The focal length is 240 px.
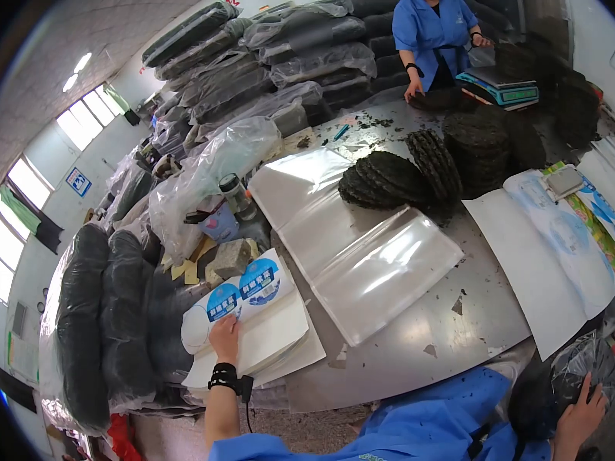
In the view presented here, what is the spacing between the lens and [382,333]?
48.1 cm

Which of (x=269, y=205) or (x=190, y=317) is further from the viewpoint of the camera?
(x=269, y=205)

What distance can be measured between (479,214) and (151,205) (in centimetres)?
112.5

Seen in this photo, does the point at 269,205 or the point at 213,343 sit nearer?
the point at 213,343

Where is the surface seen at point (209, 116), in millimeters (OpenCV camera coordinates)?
(-821, -936, 1661)

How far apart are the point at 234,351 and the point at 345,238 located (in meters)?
0.429

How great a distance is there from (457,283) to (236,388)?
1.882 feet

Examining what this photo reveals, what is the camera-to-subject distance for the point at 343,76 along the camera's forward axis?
1487 millimetres

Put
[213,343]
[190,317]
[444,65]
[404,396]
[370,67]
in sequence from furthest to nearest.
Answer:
[370,67] → [444,65] → [190,317] → [213,343] → [404,396]

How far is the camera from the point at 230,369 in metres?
0.459

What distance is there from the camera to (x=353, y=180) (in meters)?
0.627

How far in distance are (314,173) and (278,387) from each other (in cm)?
72.0

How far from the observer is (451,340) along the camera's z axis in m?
0.403

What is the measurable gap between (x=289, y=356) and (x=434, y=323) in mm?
340

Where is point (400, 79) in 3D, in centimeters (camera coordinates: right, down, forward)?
(74.1, -129.7, 157.5)

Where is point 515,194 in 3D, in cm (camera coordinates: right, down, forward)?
(59.2, -11.6, 47.6)

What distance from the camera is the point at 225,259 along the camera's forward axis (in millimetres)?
656

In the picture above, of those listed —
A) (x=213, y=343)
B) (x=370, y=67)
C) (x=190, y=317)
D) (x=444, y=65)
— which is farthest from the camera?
(x=370, y=67)

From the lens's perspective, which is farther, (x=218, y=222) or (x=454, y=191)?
(x=218, y=222)

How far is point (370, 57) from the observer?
4.281ft

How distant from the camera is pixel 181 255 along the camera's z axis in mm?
744

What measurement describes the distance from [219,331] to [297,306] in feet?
0.702

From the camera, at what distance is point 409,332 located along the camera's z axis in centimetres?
45.4
